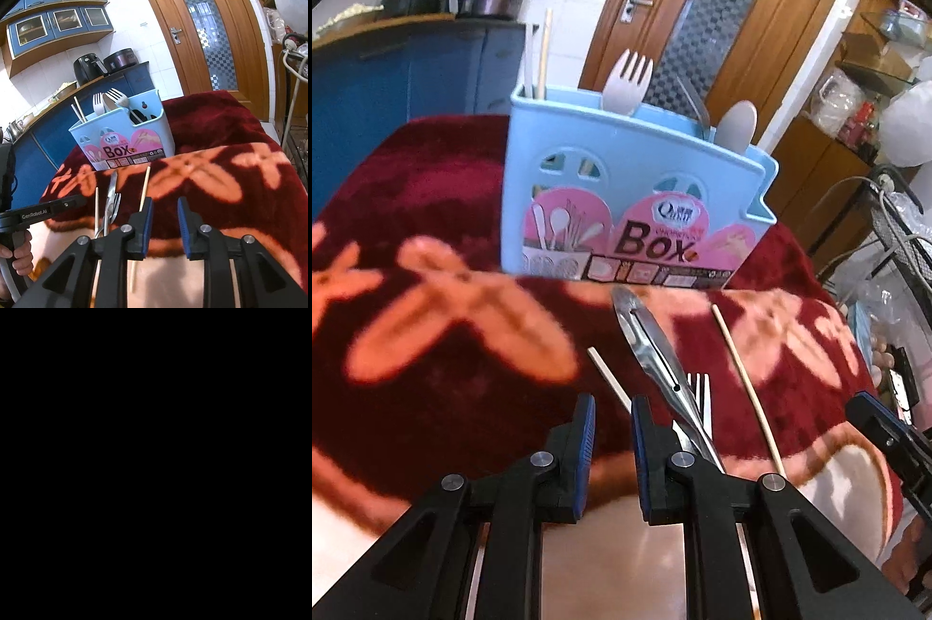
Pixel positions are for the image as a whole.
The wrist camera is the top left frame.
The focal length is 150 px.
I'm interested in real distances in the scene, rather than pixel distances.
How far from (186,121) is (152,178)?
0.566ft

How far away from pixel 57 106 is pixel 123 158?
661 mm

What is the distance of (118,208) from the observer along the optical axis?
19.9 cm

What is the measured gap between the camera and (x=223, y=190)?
6.25 inches

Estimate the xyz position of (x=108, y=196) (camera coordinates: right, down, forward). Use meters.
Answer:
(-0.074, 0.066, 0.217)

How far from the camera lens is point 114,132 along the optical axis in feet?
0.785

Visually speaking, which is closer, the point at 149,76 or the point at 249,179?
the point at 249,179

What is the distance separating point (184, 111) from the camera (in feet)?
1.241

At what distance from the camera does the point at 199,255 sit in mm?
57

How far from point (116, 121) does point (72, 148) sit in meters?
0.661

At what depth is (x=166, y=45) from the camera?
110.2cm

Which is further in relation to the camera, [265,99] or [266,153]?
[265,99]

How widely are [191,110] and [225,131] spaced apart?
133 mm

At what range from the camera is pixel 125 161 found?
276 millimetres

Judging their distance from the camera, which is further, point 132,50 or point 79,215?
point 132,50

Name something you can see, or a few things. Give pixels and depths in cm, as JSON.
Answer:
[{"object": "slotted steel utensil", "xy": [115, 208], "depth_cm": 19.8}, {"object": "blanket-covered table", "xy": [235, 132], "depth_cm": 24.1}, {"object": "light blue utensil box", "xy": [126, 142], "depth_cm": 24.7}]

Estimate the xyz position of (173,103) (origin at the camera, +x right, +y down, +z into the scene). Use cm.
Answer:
(6.4, -17.0, 46.3)

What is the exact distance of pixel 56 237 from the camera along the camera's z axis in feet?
0.626
